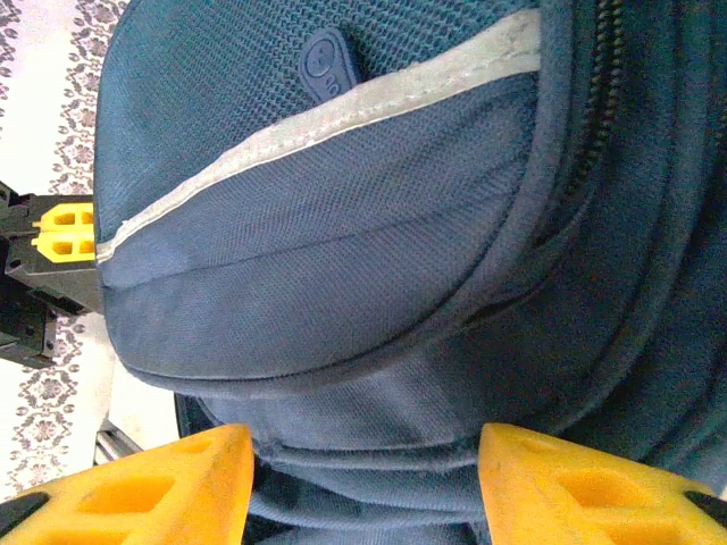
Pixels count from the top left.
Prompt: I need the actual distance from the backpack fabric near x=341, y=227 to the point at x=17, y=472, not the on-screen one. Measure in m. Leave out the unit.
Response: 0.757

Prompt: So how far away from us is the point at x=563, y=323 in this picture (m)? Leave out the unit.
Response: 0.094

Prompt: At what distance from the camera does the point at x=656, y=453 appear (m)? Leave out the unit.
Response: 0.094

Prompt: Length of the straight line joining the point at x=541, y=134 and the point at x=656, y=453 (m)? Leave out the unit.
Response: 0.072

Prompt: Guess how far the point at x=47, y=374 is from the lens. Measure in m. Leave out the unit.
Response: 0.643

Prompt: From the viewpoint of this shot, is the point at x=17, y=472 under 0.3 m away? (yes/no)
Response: no

